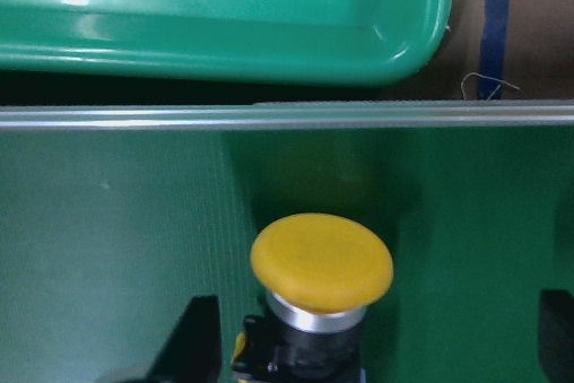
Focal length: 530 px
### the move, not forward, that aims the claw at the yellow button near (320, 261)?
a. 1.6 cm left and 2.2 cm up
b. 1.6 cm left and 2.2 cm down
a.

